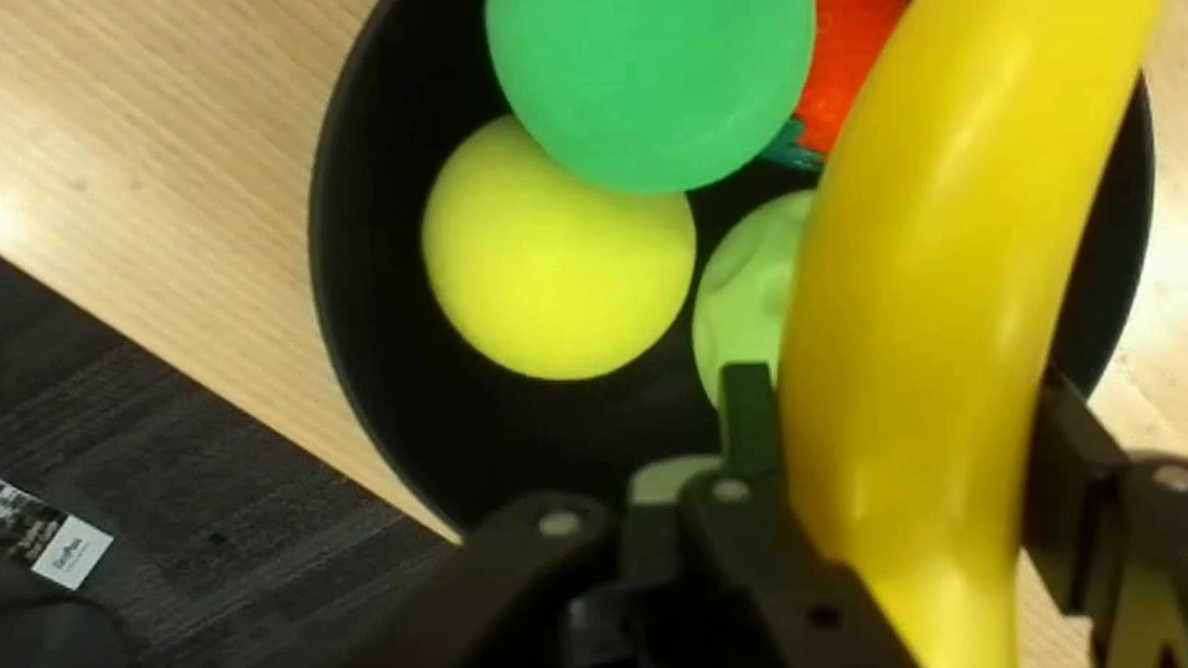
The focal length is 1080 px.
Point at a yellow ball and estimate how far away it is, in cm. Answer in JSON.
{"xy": [557, 258], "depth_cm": 21.9}
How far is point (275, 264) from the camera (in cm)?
26.4
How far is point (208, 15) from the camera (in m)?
0.238
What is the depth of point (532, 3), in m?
0.179
